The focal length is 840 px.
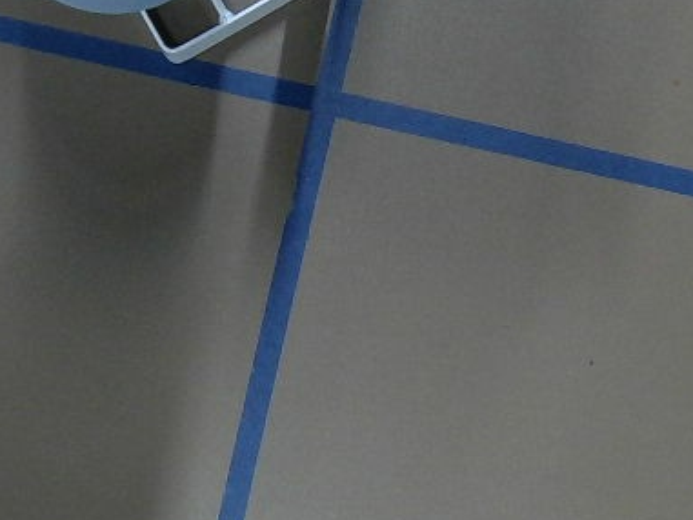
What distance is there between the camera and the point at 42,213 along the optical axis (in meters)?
0.33

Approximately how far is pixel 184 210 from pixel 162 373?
0.215ft

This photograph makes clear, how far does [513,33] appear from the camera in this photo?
34.0 cm

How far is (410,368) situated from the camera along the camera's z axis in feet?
1.10

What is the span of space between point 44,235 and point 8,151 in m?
0.04

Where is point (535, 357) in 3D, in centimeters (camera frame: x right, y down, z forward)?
(7.5, 3.9, 33.7)

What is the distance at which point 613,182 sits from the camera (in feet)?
1.12

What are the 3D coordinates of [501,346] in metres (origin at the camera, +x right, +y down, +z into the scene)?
(0.061, 0.035, 0.337)

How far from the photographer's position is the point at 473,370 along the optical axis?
1.101 ft

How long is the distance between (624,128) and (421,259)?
0.314ft

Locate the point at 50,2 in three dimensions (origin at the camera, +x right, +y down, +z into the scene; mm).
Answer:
(-116, -101, 330)

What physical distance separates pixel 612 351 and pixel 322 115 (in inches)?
5.85

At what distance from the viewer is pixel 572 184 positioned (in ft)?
1.11

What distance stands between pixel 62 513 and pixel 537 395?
195mm

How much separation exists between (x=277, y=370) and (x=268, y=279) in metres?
0.04

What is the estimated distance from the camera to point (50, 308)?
1.070ft

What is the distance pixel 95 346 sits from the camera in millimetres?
327

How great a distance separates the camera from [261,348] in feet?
1.08
